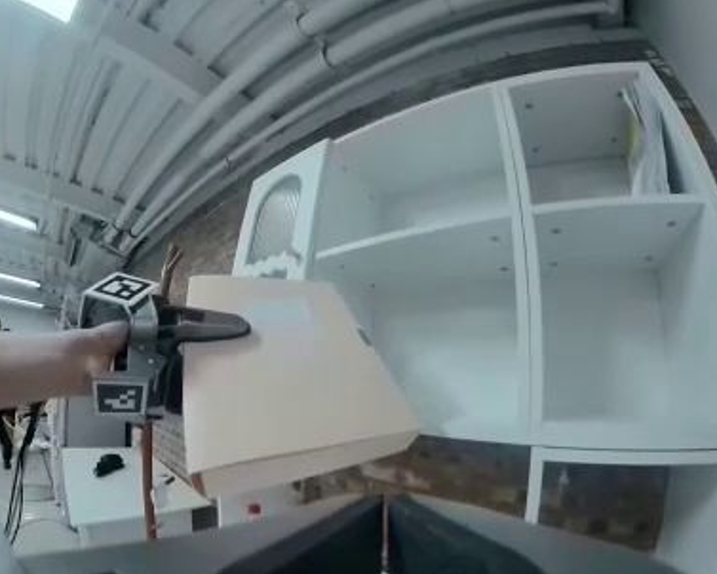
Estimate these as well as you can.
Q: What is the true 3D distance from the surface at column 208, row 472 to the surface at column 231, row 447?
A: Close to 28 millimeters.
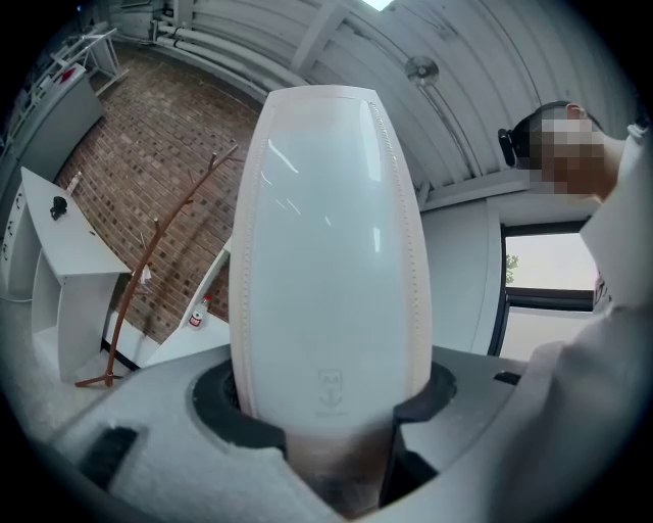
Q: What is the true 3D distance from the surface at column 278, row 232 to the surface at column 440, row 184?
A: Close to 2011 millimeters.
